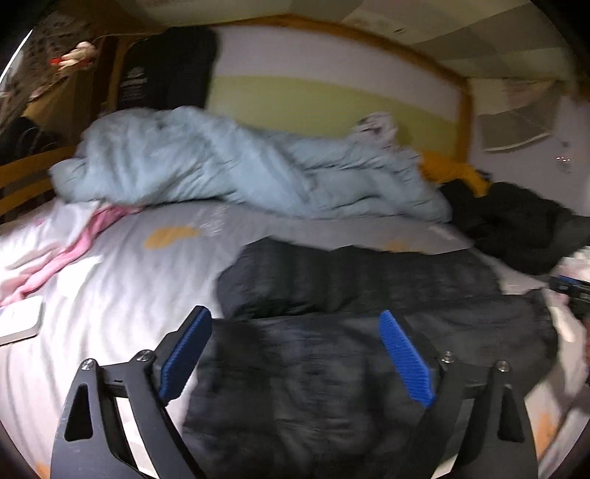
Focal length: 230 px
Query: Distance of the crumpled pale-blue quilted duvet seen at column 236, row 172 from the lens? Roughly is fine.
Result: 66 centimeters
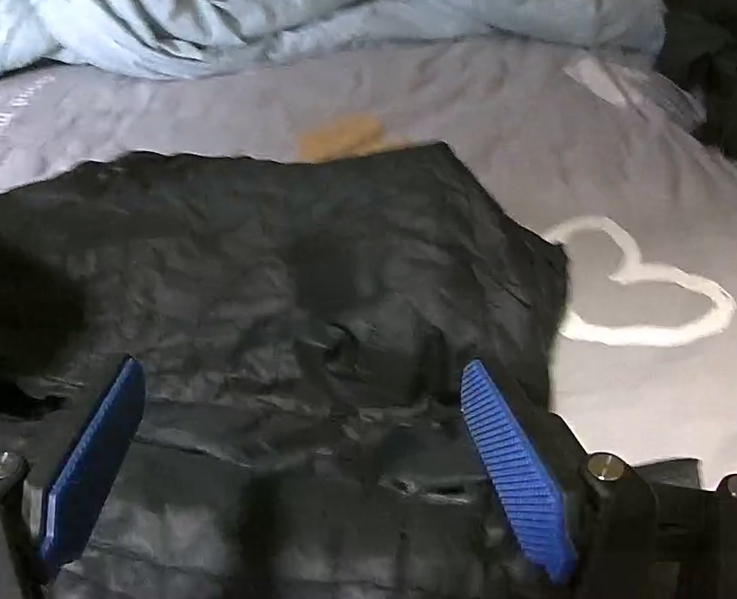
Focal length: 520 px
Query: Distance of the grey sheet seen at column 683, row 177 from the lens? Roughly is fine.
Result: 38 centimeters
